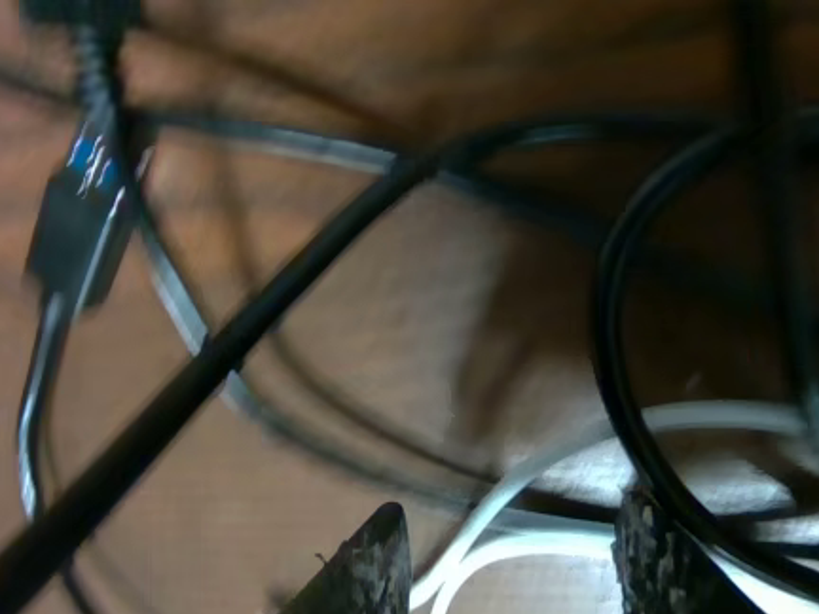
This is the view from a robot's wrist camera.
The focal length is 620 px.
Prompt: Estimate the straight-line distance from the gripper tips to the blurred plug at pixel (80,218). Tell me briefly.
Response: 10.0 cm in a straight line.

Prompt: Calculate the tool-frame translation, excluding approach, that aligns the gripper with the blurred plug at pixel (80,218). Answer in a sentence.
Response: You'd move 8.0 cm to the left and 4.4 cm up.

